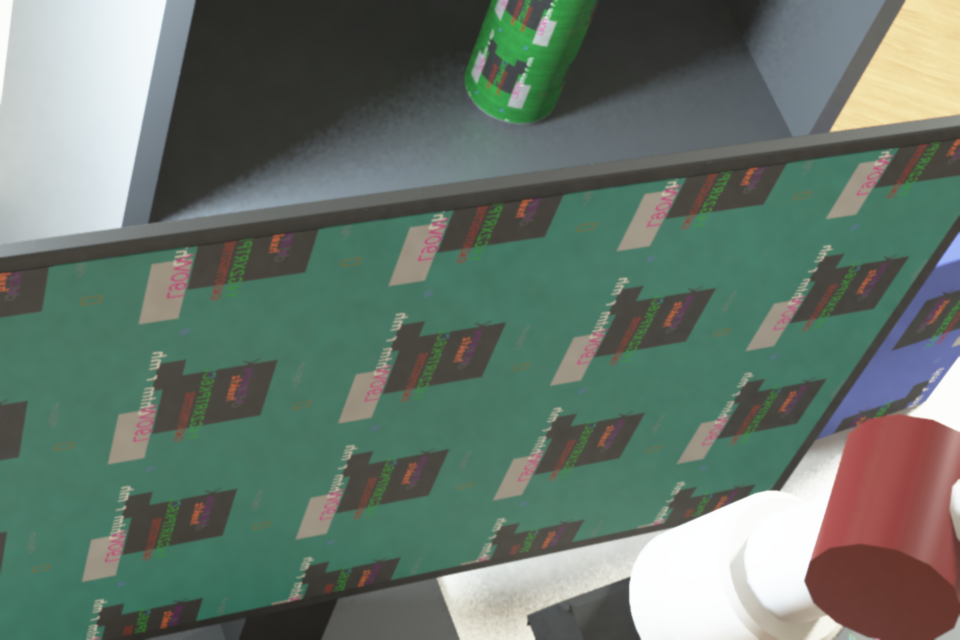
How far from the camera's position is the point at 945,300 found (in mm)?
1377

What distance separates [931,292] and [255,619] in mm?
458

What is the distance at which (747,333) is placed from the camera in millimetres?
1128

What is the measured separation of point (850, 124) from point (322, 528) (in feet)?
6.400

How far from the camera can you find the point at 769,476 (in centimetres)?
129.4

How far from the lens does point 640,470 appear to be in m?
1.223

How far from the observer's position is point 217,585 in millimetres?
1158

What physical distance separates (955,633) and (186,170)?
1.899 feet

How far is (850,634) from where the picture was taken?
1364 millimetres

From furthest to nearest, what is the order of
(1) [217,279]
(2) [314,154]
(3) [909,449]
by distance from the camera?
1. (2) [314,154]
2. (1) [217,279]
3. (3) [909,449]

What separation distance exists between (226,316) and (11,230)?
18.22 inches

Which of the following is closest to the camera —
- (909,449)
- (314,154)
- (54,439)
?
(909,449)

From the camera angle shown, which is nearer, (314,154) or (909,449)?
(909,449)

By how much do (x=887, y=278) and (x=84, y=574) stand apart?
17.00 inches

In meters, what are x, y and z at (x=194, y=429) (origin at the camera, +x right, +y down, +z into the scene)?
(-0.131, 0.050, 1.013)

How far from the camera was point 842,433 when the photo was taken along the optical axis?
148.8 cm

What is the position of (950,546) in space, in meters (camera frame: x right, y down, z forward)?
(0.173, 0.083, 0.812)

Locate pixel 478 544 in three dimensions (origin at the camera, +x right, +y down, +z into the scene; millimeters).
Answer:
(-1, 125, 1230)

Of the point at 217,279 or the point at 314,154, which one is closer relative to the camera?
the point at 217,279

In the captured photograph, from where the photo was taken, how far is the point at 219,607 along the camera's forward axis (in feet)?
3.874

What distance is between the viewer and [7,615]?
110.2cm

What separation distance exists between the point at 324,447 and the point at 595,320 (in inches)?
5.70

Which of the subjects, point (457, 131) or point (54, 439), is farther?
point (457, 131)
